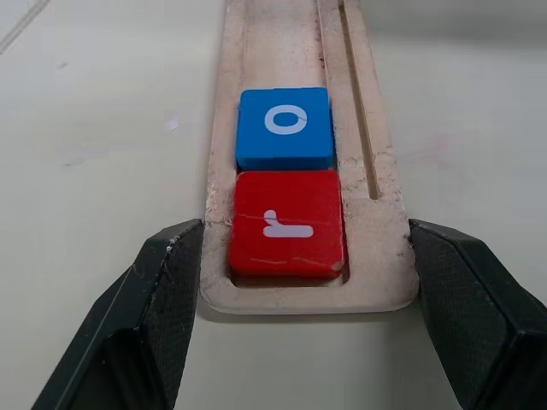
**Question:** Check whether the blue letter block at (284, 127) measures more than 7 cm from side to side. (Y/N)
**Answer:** N

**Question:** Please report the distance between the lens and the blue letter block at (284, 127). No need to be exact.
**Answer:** Roughly 11 cm from the viewpoint.

